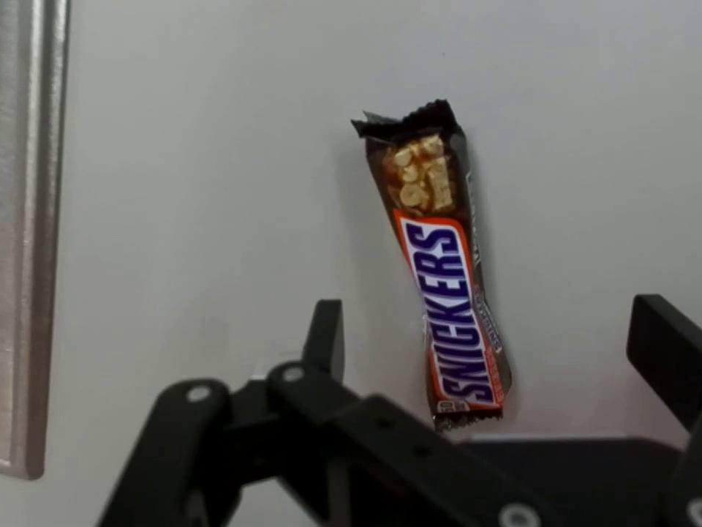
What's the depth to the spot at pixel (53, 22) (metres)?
0.196 metres
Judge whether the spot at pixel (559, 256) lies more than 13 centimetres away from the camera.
Yes
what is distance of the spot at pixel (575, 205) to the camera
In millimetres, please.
198 millimetres
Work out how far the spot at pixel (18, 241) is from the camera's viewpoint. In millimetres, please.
225 millimetres
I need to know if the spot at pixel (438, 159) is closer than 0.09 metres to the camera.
No
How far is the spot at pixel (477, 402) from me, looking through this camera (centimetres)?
21.5 centimetres
